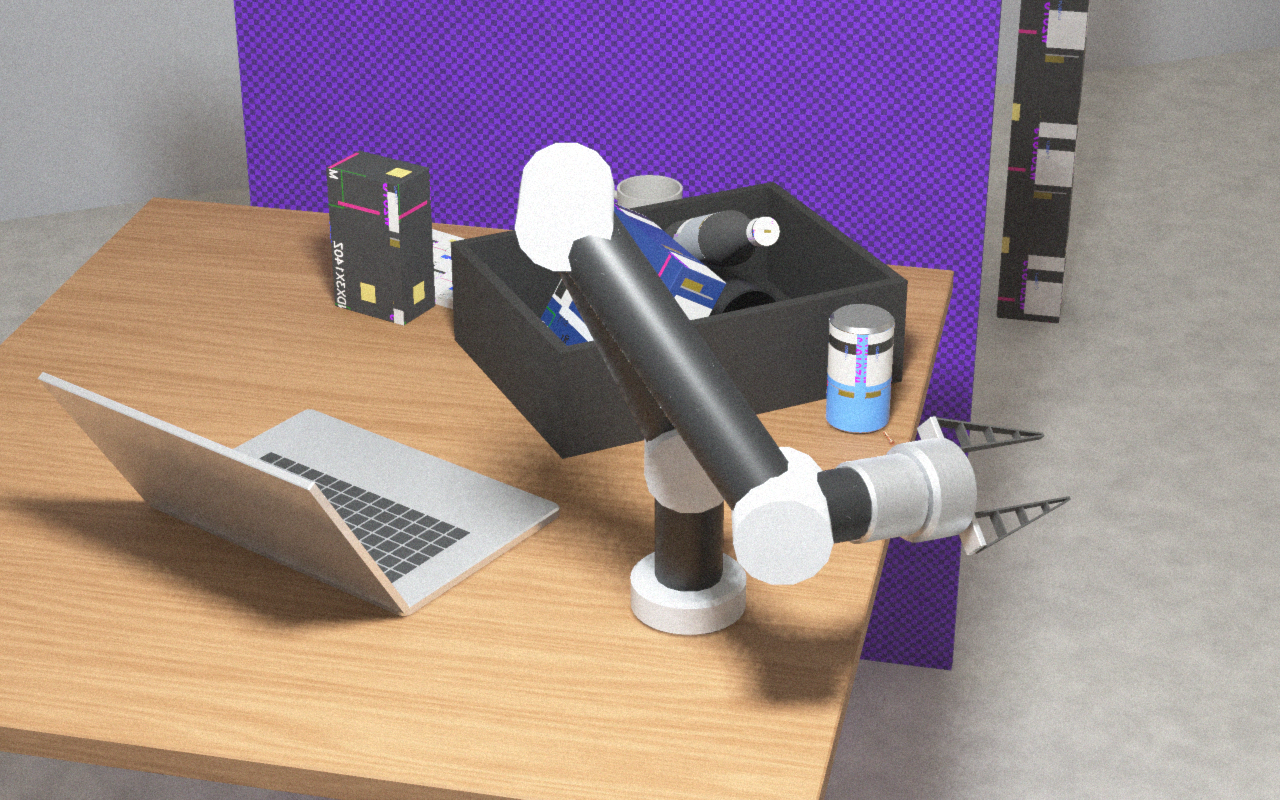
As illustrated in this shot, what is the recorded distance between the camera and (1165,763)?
3.273m

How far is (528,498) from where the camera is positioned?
2311 mm

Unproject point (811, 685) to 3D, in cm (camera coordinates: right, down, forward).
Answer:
(14.8, 24.7, 205.1)

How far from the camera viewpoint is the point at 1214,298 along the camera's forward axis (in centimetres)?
459.5

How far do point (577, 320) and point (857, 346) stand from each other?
0.320 m

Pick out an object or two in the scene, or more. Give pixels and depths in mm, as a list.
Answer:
- laptop (292, 521): 2087 mm
- bottle (724, 237): 2520 mm

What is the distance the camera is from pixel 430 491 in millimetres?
2323

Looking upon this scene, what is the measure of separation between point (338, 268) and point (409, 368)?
184 mm

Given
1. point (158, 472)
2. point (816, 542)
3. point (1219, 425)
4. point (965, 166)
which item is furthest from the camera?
point (1219, 425)

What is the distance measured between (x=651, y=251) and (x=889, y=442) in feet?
1.037

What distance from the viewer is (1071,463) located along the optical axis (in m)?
4.019

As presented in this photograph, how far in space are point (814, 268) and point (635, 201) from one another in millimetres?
236

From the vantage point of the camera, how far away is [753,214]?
2732 mm

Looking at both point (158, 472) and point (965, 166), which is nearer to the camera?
point (158, 472)

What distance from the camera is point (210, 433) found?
2453 millimetres

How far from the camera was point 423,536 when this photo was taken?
2246 mm

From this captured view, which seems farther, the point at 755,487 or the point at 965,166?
the point at 965,166

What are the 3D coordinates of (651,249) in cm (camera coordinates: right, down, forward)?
(1.2, -15.7, 246.5)
